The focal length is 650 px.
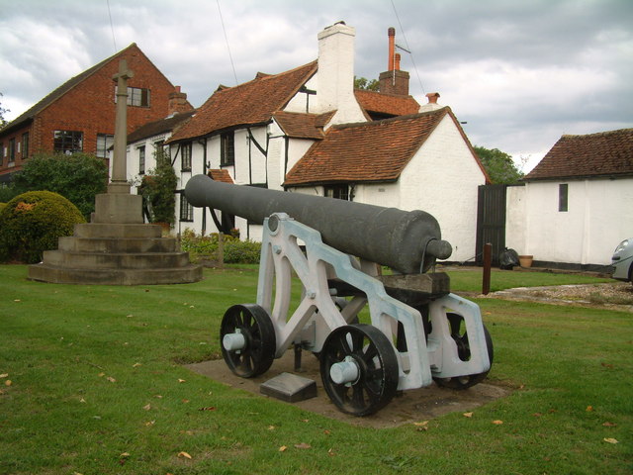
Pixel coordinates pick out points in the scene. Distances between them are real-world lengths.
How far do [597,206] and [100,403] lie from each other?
17.2 metres

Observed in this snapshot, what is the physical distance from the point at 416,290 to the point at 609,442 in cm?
168

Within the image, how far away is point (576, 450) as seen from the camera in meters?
4.18

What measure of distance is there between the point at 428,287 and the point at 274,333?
4.94ft

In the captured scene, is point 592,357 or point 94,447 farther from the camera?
point 592,357

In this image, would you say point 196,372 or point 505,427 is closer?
point 505,427

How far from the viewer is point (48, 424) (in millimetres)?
4445

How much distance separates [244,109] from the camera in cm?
2653

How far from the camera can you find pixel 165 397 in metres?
5.15

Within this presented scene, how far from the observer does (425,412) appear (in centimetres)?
501

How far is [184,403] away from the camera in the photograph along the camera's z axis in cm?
500

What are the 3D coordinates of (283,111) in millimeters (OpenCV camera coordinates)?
(-1237, -4708, 24328)

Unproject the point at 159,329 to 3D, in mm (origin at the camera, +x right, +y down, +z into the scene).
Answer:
(-1945, 1135, 8086)

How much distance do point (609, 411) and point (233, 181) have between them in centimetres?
2231

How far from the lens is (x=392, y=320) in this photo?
5367 mm

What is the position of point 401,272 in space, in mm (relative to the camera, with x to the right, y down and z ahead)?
(670, 278, 5160)

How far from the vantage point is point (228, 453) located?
4.04m

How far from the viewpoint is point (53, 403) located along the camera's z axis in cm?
491

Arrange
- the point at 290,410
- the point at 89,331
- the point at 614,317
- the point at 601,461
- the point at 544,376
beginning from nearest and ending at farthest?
the point at 601,461 → the point at 290,410 → the point at 544,376 → the point at 89,331 → the point at 614,317

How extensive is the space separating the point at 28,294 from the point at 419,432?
8.72 meters

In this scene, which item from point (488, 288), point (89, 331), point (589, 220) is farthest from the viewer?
point (589, 220)

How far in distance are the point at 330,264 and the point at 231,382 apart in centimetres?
138

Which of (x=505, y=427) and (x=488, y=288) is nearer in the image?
(x=505, y=427)
